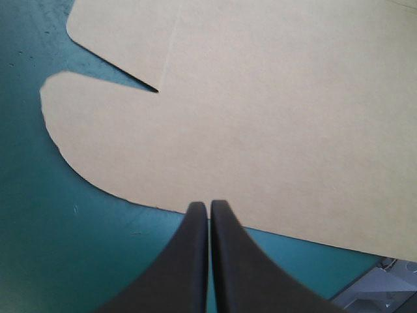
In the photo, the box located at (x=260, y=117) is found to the right of the gripper.
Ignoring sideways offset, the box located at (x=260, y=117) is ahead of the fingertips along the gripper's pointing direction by 19.7 cm.
